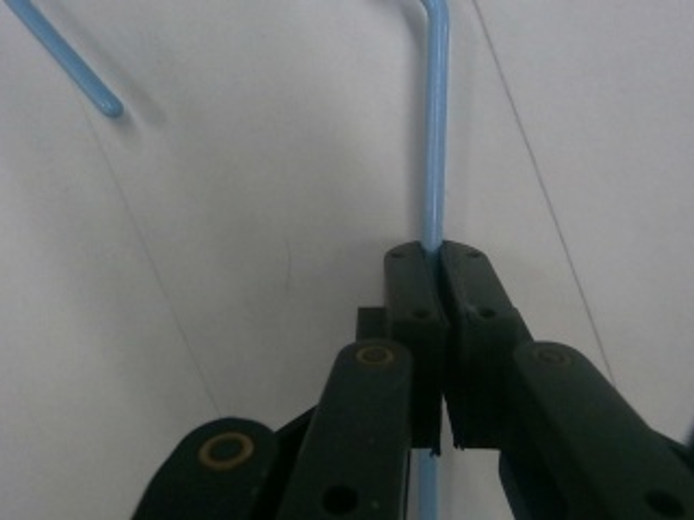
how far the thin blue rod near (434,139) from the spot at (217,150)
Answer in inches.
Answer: 2.0
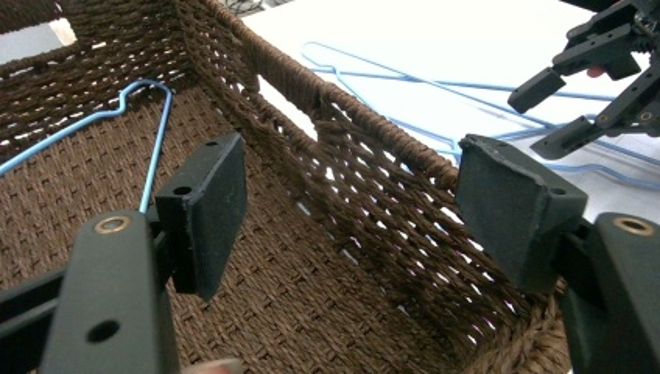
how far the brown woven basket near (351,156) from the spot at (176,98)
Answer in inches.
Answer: 9.5
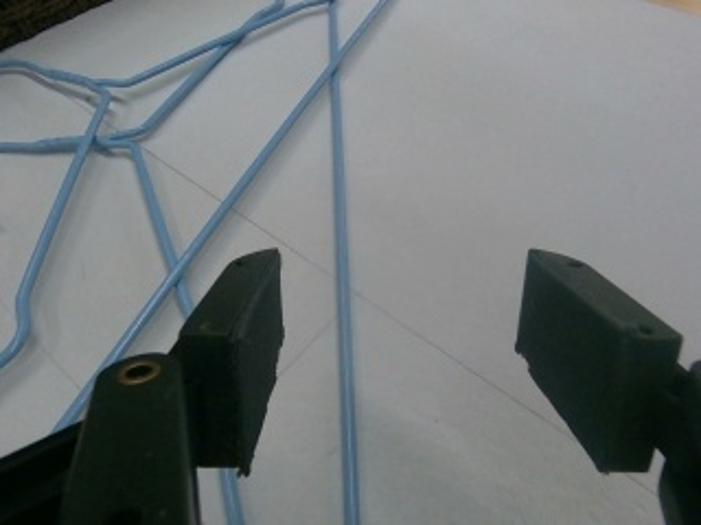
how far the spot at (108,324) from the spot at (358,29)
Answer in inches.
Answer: 8.9
